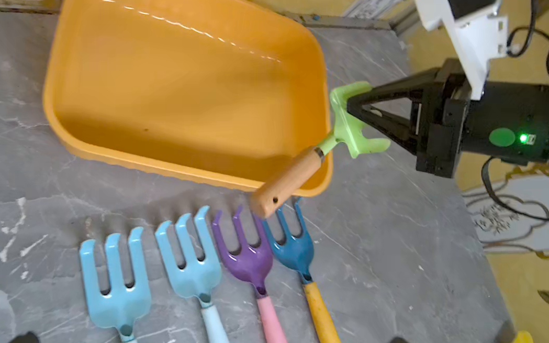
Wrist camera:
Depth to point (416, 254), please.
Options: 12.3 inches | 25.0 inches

25.0 inches

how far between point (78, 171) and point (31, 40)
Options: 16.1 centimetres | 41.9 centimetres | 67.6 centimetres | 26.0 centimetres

16.1 centimetres

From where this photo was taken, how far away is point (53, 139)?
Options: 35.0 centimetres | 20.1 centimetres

35.0 centimetres

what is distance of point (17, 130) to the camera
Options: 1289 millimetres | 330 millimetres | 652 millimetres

330 millimetres

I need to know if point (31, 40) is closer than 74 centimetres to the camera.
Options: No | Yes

Yes

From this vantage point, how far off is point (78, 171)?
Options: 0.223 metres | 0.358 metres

0.358 metres

